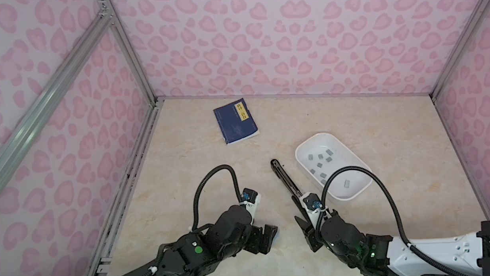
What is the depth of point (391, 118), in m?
1.169
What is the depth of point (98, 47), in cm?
94.2
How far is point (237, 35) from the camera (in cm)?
105.5
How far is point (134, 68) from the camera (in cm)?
112.5
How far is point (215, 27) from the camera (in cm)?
103.0
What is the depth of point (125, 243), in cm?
86.7
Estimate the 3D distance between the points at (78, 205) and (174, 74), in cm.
56.9
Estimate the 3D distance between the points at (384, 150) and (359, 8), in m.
0.497
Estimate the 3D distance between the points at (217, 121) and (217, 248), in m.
0.608
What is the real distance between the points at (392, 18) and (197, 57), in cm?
71.1
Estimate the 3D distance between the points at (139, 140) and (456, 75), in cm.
124.9
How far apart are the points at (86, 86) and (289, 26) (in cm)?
66.3
